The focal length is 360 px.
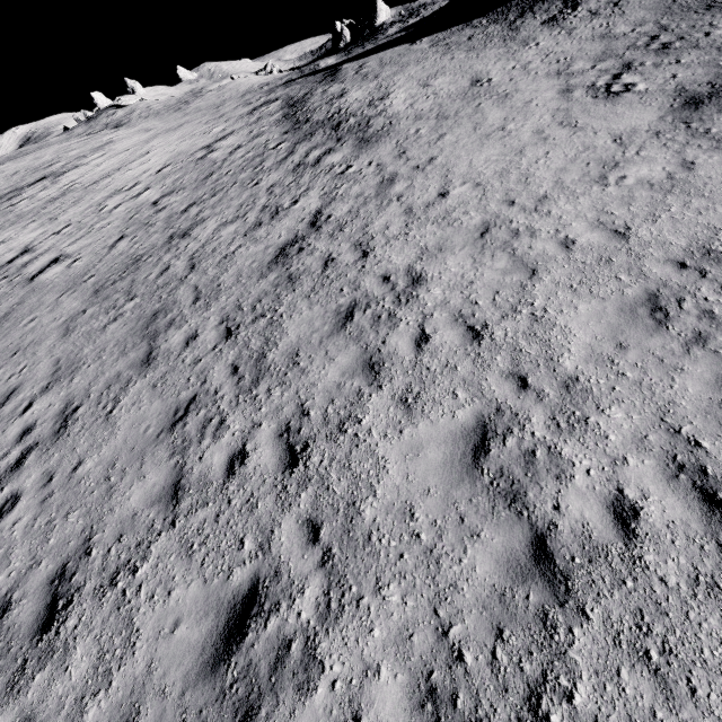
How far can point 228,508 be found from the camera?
585 centimetres

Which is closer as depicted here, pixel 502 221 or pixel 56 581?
pixel 56 581

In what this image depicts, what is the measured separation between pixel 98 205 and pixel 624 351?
22.2m

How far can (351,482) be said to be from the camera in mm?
5660

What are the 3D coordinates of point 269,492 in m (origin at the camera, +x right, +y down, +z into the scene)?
(-1.50, 2.14, 5.88)

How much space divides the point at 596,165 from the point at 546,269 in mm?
4636

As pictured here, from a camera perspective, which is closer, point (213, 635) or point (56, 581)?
point (213, 635)

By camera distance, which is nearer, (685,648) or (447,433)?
(685,648)

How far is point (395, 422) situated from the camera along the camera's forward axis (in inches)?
243

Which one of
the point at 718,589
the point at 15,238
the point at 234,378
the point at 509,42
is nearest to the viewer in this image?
the point at 718,589

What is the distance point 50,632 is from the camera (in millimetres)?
5195

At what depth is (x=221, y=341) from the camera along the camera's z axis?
8.80m

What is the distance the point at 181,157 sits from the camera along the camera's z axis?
790 inches

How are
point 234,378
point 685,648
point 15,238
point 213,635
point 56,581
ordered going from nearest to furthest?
point 685,648 → point 213,635 → point 56,581 → point 234,378 → point 15,238

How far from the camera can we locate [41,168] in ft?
86.0

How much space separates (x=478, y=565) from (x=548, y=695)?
1.27m

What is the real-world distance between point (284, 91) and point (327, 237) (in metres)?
22.4

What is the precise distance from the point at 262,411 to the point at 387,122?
14655mm

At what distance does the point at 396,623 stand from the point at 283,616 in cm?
148

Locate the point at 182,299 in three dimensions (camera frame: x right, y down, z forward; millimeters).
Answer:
(-5181, -1782, 10461)

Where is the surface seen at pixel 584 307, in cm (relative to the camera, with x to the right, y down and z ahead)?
(422, -101, 680)

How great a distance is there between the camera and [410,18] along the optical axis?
49.6 m

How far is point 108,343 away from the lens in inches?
389
